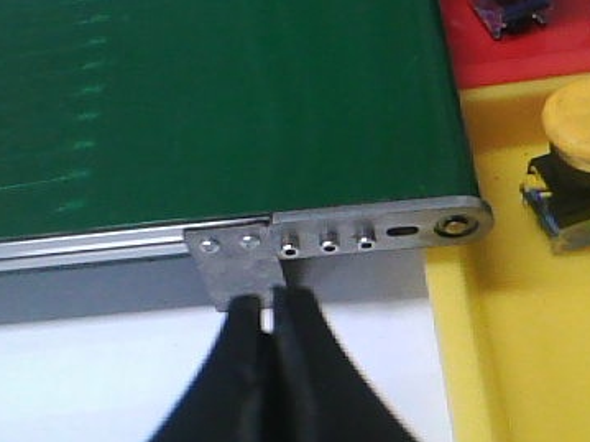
I want to know how far the spot at pixel [477, 12] is from the camera. (in mm) Digits only. 424
Farther one, the yellow tray near [566, 367] or the spot at pixel [303, 395]? (Use "n/a" if it's out of view.) yellow tray near [566, 367]
